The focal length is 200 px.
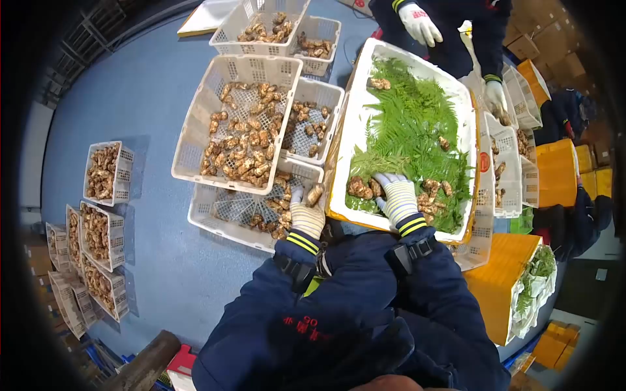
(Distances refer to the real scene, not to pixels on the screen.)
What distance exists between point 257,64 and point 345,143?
48.6cm

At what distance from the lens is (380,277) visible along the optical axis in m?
0.411

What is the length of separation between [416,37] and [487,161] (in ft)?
2.064

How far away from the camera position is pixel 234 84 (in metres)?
0.691

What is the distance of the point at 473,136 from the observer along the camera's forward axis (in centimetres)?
53.4

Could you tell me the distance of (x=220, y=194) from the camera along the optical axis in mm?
844

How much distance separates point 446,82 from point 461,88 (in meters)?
0.075

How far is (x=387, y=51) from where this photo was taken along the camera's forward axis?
53.3 centimetres

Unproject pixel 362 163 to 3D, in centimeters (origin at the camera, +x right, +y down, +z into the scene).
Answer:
(10.2, -7.9, 52.6)

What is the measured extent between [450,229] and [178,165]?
90.1 cm

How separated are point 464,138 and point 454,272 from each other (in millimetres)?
487

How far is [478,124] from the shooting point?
531 millimetres

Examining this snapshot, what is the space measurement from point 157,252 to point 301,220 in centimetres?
99.7

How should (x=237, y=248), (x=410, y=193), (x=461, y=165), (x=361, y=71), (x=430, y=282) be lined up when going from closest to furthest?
(x=430, y=282) < (x=410, y=193) < (x=361, y=71) < (x=461, y=165) < (x=237, y=248)

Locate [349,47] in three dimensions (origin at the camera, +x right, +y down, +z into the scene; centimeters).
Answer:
(15.4, -87.3, 95.3)

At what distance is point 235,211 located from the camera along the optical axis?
84.7cm

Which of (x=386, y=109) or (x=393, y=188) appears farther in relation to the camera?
(x=386, y=109)

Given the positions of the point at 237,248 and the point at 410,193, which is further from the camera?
the point at 237,248

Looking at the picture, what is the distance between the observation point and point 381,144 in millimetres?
543

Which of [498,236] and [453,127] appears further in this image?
[498,236]

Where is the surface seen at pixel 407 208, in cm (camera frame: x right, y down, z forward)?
(19.7, 3.7, 44.2)

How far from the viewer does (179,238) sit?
805 mm

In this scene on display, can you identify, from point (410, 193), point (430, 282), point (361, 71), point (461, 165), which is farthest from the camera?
point (461, 165)
